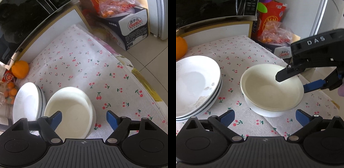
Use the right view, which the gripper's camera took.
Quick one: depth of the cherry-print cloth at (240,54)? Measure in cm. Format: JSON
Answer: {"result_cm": 32.5}
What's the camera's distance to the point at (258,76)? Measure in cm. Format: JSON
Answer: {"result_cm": 18.3}
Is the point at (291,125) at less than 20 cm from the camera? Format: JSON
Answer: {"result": true}
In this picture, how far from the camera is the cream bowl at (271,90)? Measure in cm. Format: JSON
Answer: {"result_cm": 18.7}
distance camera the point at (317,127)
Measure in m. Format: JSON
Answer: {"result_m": 0.070}
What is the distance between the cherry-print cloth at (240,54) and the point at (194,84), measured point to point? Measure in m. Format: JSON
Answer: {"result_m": 0.194}
